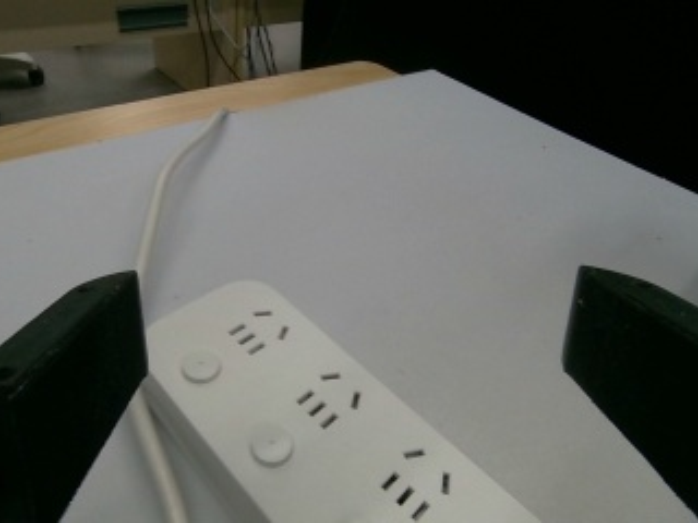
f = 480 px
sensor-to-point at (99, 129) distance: 38 cm
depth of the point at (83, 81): 167 cm
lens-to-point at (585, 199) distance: 40 cm
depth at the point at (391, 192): 35 cm
